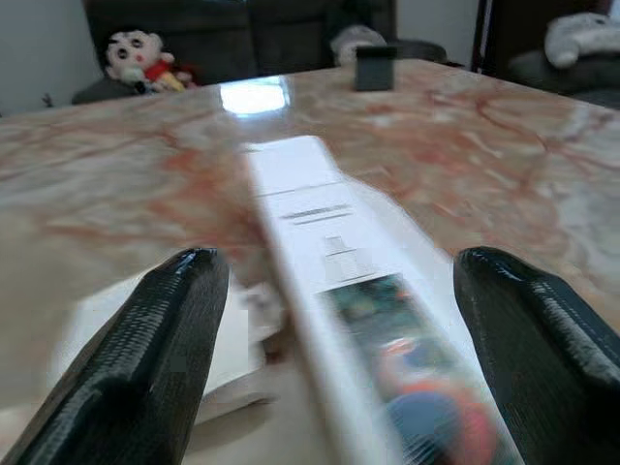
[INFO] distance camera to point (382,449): 11.9 cm
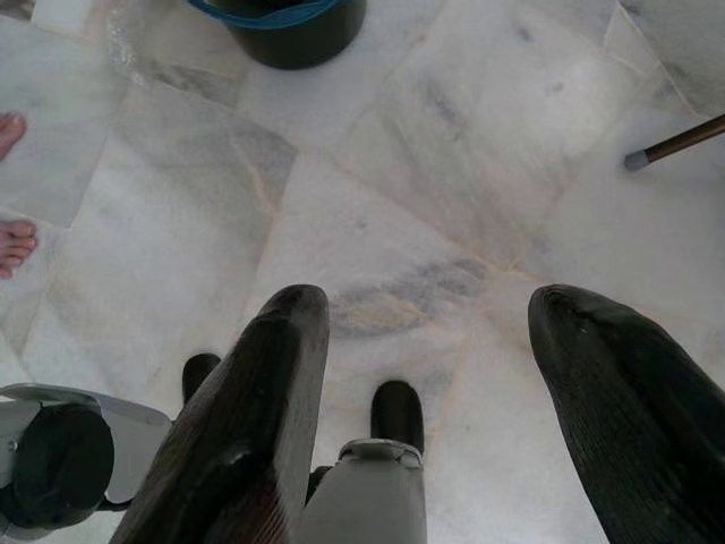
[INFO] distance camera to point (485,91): 70.1 cm
